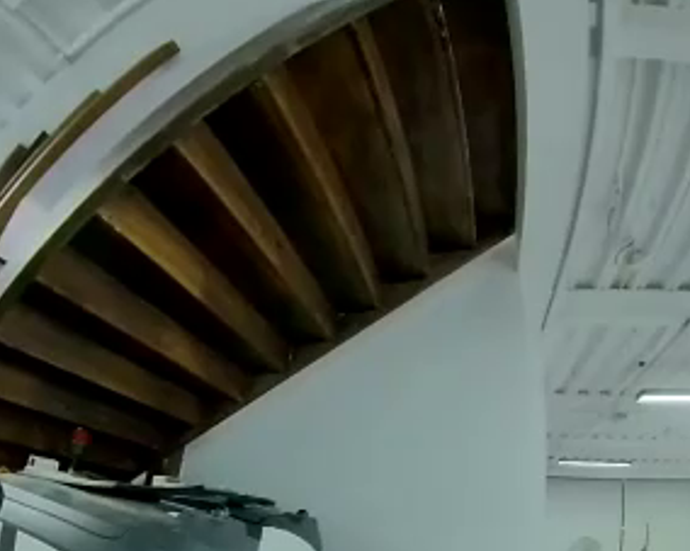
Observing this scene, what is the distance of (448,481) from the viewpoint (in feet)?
4.648

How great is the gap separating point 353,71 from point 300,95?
170 mm

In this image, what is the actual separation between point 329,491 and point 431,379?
700 mm

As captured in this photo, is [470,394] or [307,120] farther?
[470,394]

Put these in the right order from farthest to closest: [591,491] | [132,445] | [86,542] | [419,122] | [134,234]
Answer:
[591,491] > [132,445] > [419,122] > [134,234] > [86,542]

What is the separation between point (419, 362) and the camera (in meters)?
1.714

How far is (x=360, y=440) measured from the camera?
1559 millimetres

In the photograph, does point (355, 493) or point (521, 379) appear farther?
point (521, 379)

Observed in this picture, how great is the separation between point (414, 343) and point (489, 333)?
0.363 metres

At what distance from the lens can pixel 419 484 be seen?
142.5cm

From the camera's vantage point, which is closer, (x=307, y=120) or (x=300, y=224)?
(x=307, y=120)

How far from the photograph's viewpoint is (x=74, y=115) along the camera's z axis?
1135 mm

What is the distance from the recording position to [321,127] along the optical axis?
48.70 inches

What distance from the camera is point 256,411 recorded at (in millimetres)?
1711

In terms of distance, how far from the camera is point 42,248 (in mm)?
831

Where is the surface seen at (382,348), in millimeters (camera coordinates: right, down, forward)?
(187, 341, 1774)

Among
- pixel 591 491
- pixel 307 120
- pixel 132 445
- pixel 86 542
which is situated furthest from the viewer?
pixel 591 491

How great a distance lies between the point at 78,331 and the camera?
1150 mm

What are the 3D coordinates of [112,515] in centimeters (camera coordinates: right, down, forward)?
(-34.6, 34.2, 39.4)

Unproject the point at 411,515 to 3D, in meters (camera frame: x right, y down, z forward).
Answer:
(0.329, 0.993, 1.352)

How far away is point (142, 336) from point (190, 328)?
0.813 feet

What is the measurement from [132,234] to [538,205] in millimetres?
1546

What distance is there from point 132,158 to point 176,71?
48.1cm
